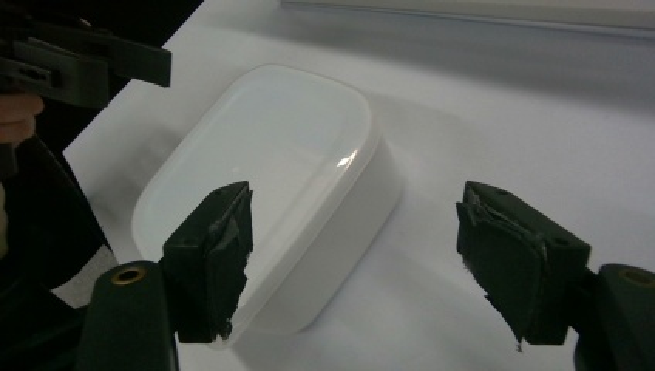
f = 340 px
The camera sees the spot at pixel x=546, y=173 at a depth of 15.8 centimetres.
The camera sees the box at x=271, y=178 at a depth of 15.0 centimetres.
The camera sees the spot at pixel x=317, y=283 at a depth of 16.8 centimetres.
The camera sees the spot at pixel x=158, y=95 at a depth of 38.6 centimetres.
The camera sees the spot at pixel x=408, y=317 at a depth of 15.8 centimetres.
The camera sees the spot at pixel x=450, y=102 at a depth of 20.2 centimetres.
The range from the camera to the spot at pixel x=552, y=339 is 7.0 centimetres.
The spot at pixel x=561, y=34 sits 18.7 centimetres from the camera.
